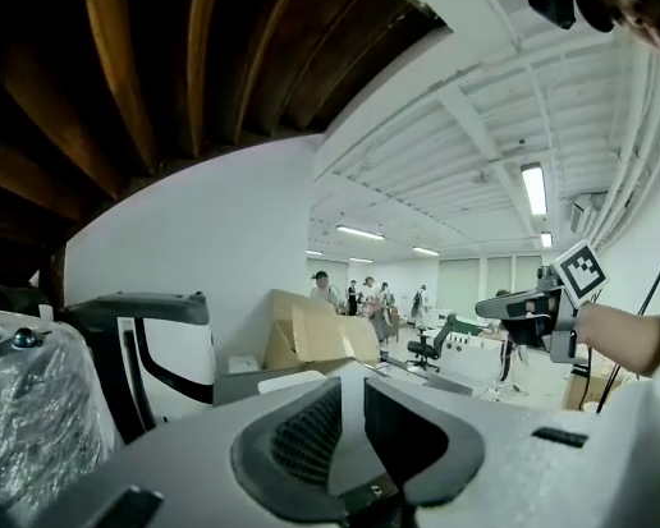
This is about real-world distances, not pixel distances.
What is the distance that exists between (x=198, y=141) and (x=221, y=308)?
41.43 inches

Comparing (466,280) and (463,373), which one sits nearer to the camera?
(463,373)

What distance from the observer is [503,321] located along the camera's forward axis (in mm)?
213

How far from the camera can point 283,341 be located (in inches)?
36.53

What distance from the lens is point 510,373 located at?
2226mm

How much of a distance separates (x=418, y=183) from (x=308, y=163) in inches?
59.46

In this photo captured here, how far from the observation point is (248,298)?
1.32 meters

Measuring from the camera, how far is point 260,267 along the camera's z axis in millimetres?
1372

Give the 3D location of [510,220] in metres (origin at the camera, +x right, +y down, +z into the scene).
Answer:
(3.182, -0.879, 2.601)

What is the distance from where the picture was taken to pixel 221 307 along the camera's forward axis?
1209 mm

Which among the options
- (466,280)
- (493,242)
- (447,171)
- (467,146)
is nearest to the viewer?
(467,146)

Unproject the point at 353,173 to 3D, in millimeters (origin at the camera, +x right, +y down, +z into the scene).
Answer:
(279, -1140, 2316)

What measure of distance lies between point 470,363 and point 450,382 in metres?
2.37

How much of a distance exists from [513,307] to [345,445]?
0.41 metres

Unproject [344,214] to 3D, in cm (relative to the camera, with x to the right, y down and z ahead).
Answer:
(27.0, -95.0, 363.0)

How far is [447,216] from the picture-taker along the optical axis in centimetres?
314.3

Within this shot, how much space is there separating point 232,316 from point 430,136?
2.22m

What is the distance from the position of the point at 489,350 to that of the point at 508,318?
3.43 meters

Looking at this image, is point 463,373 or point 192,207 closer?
point 192,207

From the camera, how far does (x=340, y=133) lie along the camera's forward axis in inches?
54.04

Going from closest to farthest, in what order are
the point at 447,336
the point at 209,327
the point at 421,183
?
the point at 209,327, the point at 421,183, the point at 447,336

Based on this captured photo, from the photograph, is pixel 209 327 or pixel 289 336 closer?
pixel 209 327

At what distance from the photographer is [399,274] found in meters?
5.88
